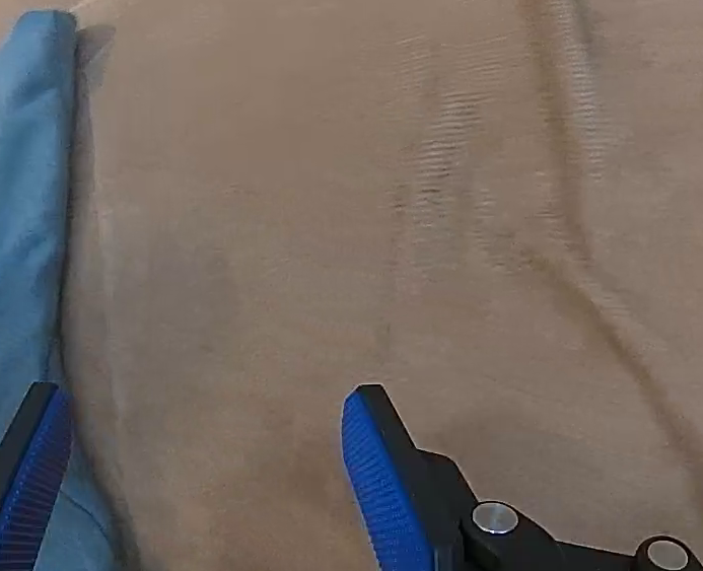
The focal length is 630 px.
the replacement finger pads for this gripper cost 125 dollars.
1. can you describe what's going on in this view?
a black gripper with blue ridged finger pads is open above a tan, creased cloth surface. a piece of soft-looking blue material runs along the left edge, and the rest of the surface is empty.
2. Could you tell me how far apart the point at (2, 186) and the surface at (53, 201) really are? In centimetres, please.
They're about 2.6 centimeters apart.
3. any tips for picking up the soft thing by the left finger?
pinch a fold of it gently between the fingers and lift slowly so you don't drag the cloth underneath along with it.
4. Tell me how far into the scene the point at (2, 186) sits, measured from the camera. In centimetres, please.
The point at (2, 186) sits about 21.5 centimeters away.
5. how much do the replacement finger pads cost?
they cost 125 dollars.
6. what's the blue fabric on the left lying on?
it's lying on the tan, wrinkled cloth surface.
